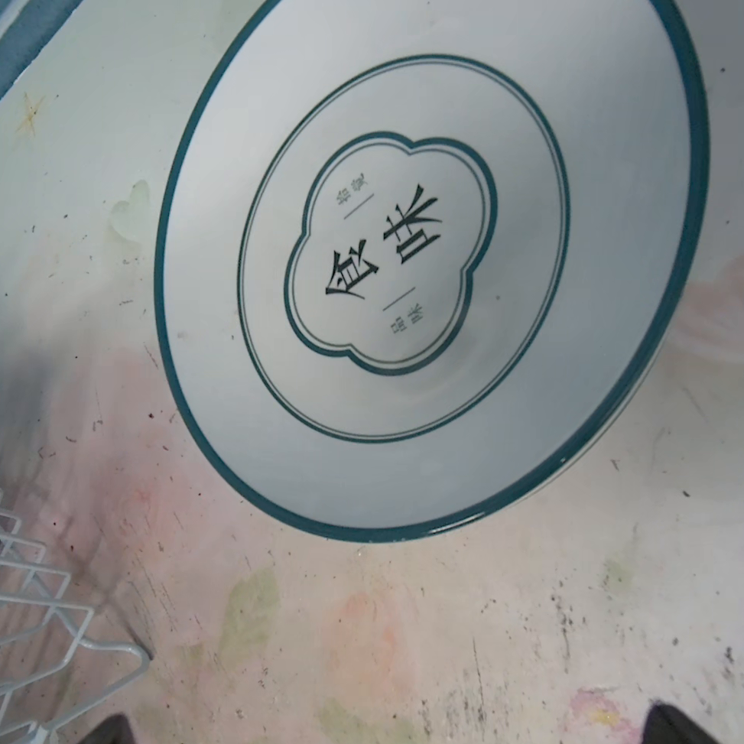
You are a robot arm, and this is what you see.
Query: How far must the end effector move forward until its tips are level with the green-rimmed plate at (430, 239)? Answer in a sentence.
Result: Measured along the approach axis, the fingertips are short of the green-rimmed plate at (430, 239) by 12.0 cm.
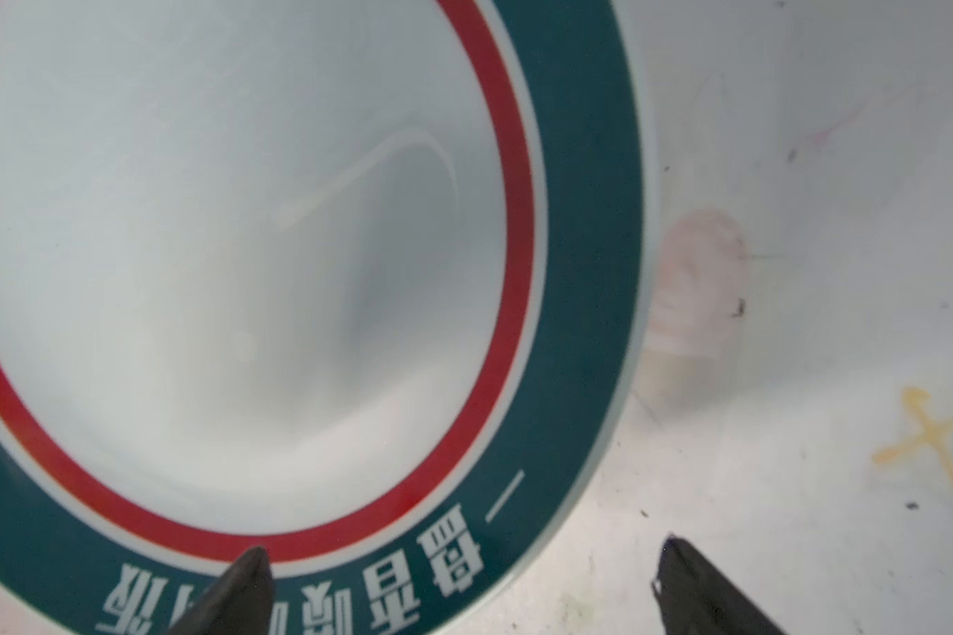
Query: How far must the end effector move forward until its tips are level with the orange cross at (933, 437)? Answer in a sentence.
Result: Measured along the approach axis, the fingertips are short of the orange cross at (933, 437) by 2.2 cm.
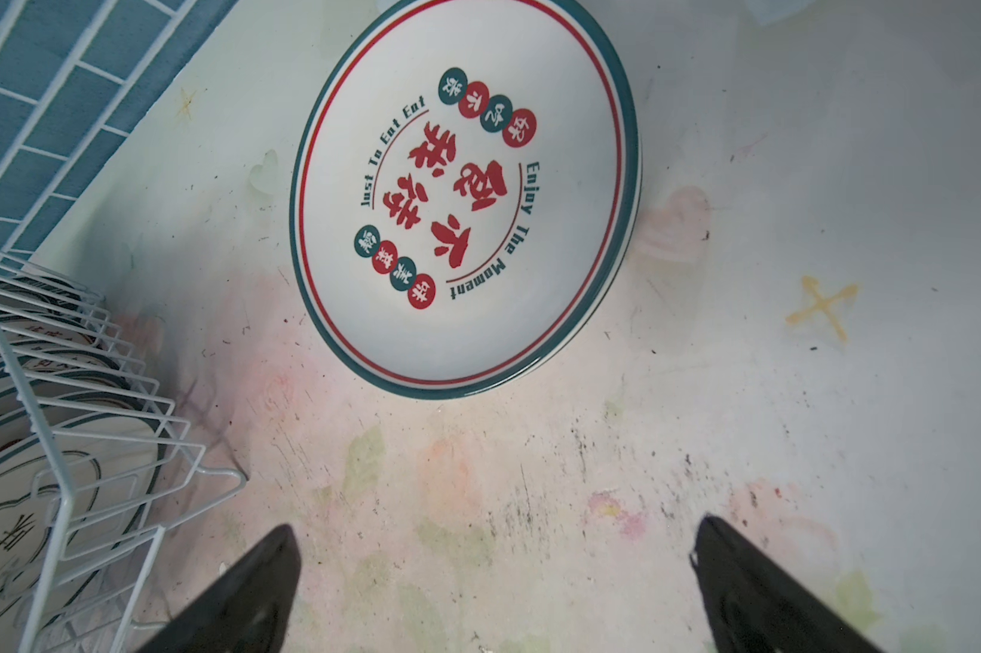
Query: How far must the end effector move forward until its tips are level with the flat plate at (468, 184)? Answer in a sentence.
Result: Measured along the approach axis, the fingertips are short of the flat plate at (468, 184) by 16.0 cm.
